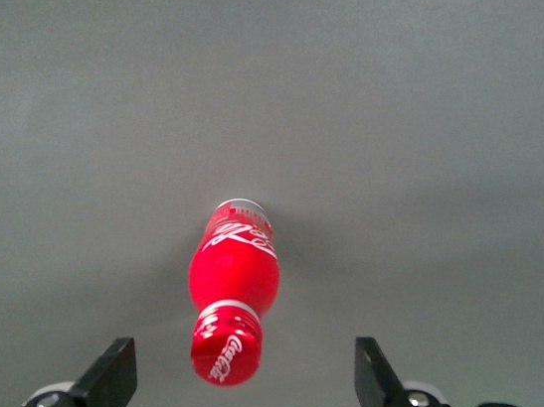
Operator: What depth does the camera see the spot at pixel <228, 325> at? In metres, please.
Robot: 0.155m
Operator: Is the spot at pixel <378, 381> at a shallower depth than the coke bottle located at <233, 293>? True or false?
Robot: True
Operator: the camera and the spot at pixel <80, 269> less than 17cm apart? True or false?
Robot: False
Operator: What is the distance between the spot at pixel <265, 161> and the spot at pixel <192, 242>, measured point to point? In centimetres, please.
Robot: 9.2cm
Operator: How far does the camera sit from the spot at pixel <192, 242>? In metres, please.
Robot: 0.324m
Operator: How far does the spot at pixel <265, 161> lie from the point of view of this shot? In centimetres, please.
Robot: 31.6cm
